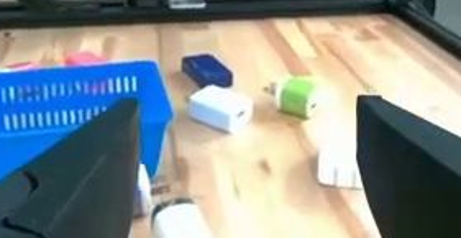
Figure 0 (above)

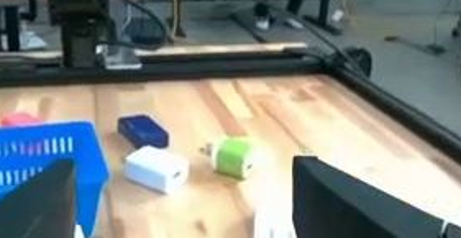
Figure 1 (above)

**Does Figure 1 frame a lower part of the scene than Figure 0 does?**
No

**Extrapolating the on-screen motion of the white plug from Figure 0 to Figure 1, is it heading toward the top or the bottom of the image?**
The bottom

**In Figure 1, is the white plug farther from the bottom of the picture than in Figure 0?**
No

